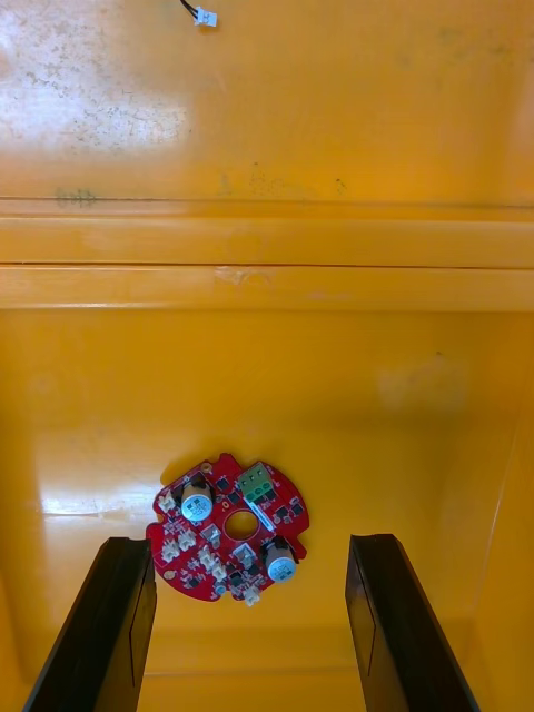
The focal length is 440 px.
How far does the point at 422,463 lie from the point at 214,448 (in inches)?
4.68

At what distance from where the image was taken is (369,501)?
0.256 meters

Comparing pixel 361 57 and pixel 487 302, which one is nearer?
pixel 487 302

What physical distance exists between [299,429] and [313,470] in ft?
0.090

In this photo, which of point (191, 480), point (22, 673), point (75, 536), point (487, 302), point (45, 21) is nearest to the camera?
point (487, 302)

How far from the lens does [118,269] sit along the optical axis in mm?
145

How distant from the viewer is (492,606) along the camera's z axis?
276mm

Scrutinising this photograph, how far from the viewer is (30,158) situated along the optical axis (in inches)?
7.51

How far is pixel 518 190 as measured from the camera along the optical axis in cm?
20.2

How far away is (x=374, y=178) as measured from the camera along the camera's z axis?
0.198 m

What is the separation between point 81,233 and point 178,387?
10.6 cm

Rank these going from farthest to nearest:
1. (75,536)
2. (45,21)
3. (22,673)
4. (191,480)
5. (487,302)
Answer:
(22,673)
(75,536)
(191,480)
(45,21)
(487,302)

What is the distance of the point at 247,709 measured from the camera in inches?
11.38

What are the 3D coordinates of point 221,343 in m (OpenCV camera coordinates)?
(-0.017, -0.001, 0.221)

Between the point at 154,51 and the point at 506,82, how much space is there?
5.97 inches

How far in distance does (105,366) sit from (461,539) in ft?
0.776

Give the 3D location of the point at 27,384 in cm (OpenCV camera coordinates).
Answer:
(-11.8, 2.0, 22.4)

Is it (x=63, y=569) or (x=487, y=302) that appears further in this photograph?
(x=63, y=569)

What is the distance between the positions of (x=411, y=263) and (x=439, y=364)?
101 mm

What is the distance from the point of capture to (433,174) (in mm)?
199

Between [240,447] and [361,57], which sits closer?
[361,57]

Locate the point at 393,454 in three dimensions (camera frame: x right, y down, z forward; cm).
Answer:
(7.7, 6.2, 24.6)

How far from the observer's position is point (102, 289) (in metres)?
0.147
